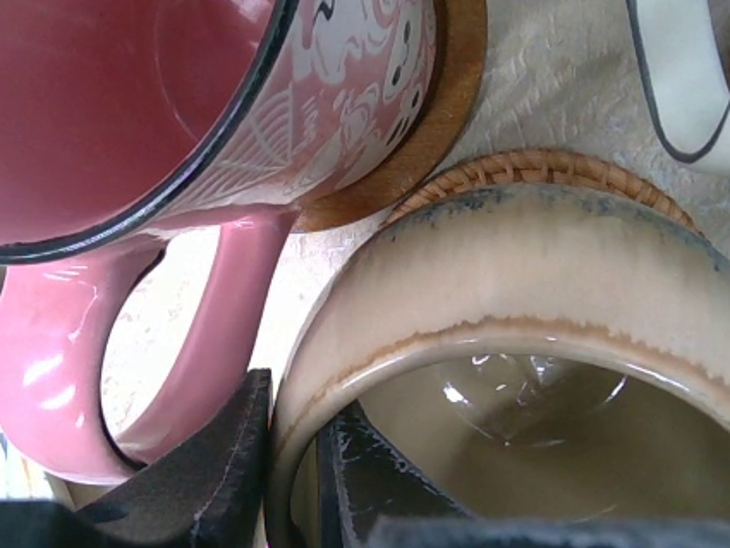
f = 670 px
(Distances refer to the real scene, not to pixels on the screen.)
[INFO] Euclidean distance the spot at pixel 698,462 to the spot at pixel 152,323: 6.4 inches
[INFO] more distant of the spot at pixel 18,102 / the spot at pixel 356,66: the spot at pixel 18,102
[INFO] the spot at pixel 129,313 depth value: 8.7 inches
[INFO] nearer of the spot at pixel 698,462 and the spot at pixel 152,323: the spot at pixel 698,462
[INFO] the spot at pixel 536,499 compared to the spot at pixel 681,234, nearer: the spot at pixel 681,234
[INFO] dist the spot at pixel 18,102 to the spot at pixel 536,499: 5.5 inches
